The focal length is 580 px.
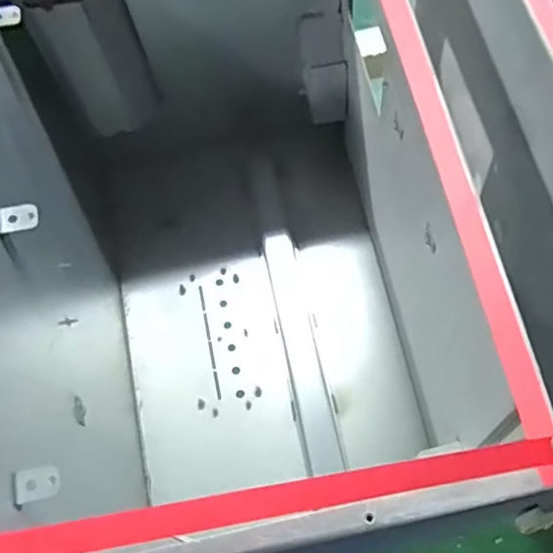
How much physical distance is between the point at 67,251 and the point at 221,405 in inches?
8.19

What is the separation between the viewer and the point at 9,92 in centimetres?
55.5

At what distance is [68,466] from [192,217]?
35.0 centimetres

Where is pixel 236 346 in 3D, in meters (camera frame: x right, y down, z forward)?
(-0.041, 0.084, 0.654)

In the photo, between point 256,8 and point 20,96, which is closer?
point 20,96

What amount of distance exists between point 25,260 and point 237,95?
1.145 ft

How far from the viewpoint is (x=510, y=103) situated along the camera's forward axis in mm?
455

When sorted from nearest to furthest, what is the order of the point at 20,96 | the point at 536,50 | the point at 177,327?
the point at 536,50 < the point at 20,96 < the point at 177,327

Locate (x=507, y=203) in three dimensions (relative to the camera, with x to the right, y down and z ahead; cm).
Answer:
(19.7, -5.6, 49.4)

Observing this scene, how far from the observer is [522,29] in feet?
1.397

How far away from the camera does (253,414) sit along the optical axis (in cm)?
61.2

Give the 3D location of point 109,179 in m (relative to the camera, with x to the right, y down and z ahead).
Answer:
(-0.192, -0.102, 0.772)

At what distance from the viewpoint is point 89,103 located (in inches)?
26.45

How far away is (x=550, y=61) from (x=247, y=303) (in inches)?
15.40

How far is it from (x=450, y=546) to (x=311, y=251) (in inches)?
31.57

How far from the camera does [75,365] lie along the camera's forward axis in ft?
1.758

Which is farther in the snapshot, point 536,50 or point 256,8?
point 256,8

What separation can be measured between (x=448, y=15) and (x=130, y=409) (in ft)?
1.578

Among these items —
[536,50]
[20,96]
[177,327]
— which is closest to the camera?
[536,50]

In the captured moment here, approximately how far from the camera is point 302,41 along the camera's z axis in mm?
699

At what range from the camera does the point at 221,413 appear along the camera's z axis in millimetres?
616

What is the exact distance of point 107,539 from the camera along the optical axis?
250mm
